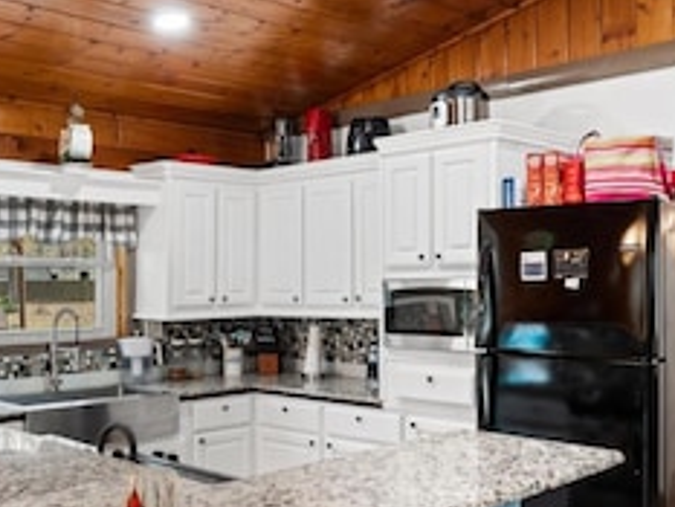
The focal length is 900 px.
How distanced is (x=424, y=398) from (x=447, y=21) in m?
1.88

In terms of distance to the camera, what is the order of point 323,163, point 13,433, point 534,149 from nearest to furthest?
point 13,433, point 534,149, point 323,163

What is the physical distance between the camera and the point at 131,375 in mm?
4897

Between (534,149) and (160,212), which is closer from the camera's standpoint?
(534,149)

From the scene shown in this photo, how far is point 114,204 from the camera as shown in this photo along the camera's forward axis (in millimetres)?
4998

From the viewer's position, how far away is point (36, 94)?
181 inches

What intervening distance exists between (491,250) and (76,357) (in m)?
2.48

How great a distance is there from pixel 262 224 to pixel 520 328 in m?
2.22

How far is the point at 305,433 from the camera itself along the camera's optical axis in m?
4.72

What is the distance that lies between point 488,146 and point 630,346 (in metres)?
1.21

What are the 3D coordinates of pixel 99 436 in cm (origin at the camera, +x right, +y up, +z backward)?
(-113, -87, -422)

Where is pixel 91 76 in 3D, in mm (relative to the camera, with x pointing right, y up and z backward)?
(-1227, 873, -4516)

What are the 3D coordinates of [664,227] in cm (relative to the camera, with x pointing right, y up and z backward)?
(112, 9, -313)

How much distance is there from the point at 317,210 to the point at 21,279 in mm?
1619

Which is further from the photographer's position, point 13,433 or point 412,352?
point 412,352

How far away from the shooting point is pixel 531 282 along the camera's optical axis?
342 centimetres

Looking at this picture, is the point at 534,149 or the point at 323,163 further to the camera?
the point at 323,163

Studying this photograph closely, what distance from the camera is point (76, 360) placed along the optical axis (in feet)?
16.0

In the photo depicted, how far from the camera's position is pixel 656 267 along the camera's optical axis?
10.2 ft

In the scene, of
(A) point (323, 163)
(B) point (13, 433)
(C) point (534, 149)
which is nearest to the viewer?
(B) point (13, 433)

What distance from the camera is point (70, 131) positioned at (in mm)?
4546

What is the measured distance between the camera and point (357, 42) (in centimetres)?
467

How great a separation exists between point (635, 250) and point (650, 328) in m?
0.27
